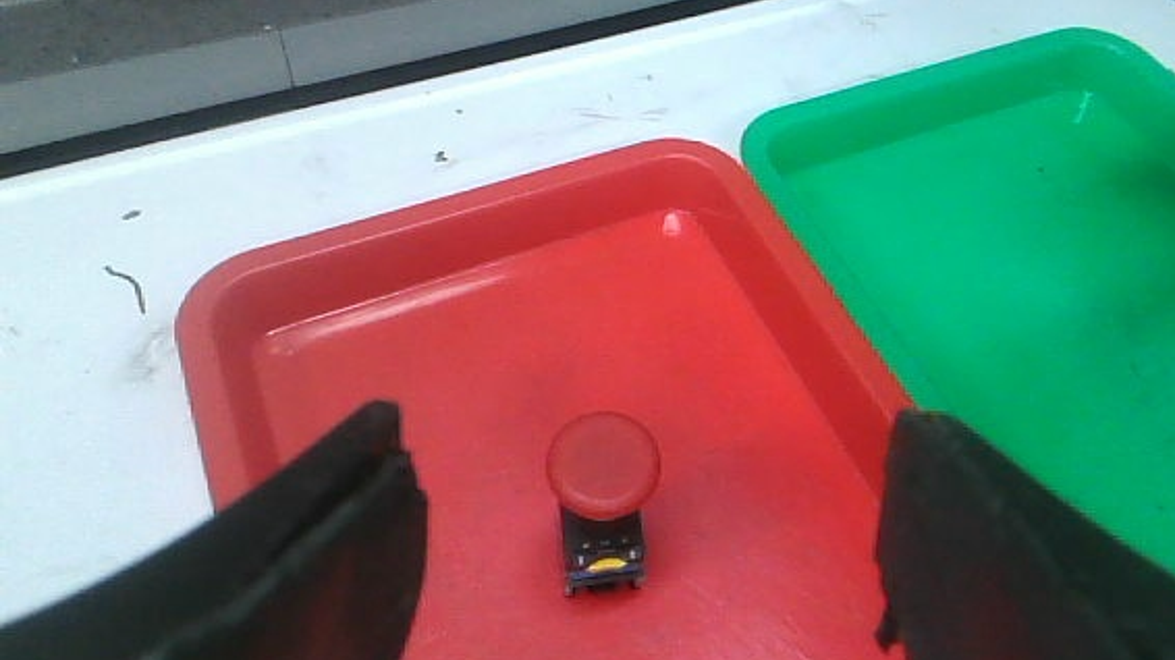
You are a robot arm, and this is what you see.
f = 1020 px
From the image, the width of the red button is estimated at 0.04 meters.
